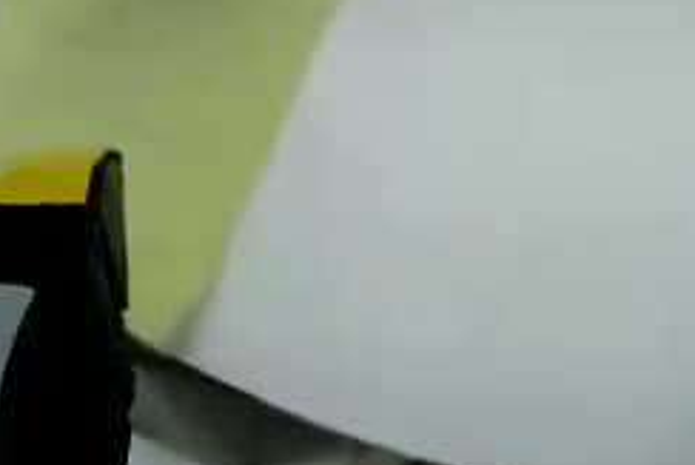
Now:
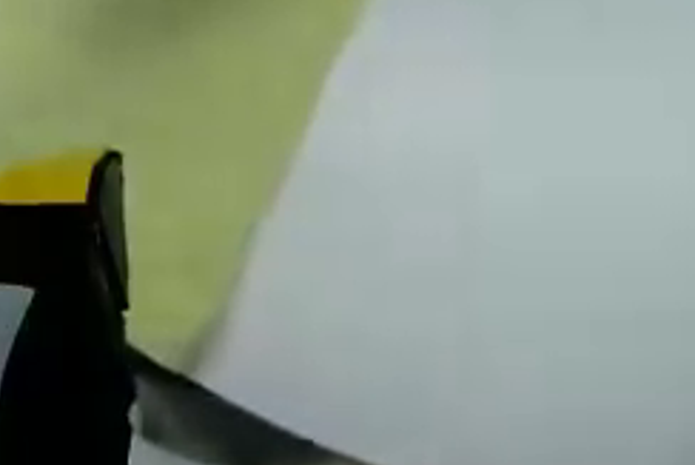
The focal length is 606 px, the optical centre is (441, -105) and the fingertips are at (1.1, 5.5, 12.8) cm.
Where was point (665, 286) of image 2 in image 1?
[653, 269]
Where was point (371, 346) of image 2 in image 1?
[360, 325]
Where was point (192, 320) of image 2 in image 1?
[180, 302]
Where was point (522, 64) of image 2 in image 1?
[503, 42]
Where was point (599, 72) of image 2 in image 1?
[580, 53]
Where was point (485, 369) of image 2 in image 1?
[475, 349]
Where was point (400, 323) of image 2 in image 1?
[388, 302]
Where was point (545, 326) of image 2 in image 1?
[534, 307]
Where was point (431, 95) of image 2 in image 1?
[413, 74]
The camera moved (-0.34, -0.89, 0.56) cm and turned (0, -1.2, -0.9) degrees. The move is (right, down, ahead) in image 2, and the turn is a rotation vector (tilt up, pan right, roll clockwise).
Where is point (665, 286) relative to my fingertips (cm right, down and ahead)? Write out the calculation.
Match in image 1: (653, 269)
Lens distortion: too large to triangulate
Estimated depth ≈ 17.5 cm
Right of the camera ≈ 8.1 cm
Down from the camera ≈ 14.2 cm
Offset = (right, down, depth) - fingertips = (8.1, 14.2, 17.5) - (1.1, 5.5, 12.8) = (7.0, 8.7, 4.7) cm
If I closed now, would that point be between the fingertips? no
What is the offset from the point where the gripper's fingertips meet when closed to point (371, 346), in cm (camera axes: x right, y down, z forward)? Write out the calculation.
Match in image 1: (360, 325)
Lens distortion: too large to triangulate
Estimated depth ≈ 18.5 cm
Right of the camera ≈ -2.7 cm
Down from the camera ≈ 17.4 cm
Offset = (right, down, depth) - fingertips = (-2.7, 17.4, 18.5) - (1.1, 5.5, 12.8) = (-3.8, 11.9, 5.7) cm
If I closed now, would that point be between the fingertips? no
